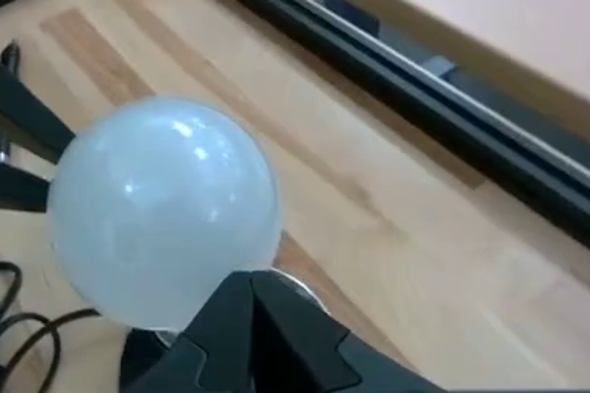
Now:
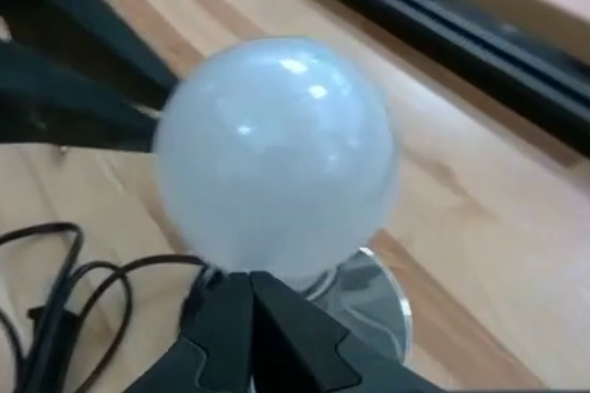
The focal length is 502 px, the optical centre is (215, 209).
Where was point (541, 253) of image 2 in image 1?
[447, 272]
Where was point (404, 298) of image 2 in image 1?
hidden
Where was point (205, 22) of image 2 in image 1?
[145, 45]
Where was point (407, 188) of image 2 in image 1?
[327, 211]
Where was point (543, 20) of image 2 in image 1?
[459, 48]
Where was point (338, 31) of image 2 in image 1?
[271, 56]
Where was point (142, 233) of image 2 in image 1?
hidden
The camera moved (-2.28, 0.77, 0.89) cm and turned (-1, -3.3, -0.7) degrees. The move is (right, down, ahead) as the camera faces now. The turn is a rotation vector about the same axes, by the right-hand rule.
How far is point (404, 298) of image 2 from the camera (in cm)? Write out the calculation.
In image 1: hidden, so can't triangulate
Depth by eye ≈ 22.0 cm
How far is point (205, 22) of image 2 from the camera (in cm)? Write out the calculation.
In image 1: (145, 45)
Lens distortion: small
Corrected for the turn = (145, 45) rotated by (1, 3.3, 0.7) degrees = (176, 36)
Shift in x = 176 − 205 = -29 px
Pixels from centre = 176 − 215 = -39 px
Depth = (focal length × move right − pixels from centre × move ahead) ÷ shift = (502 × (-2.28) − (-39) × 0.89) ÷ (-29) = (-1144.56 − (-34.71)) ÷ (-29) = -1109.85 ÷ (-29) = 38.3 cm
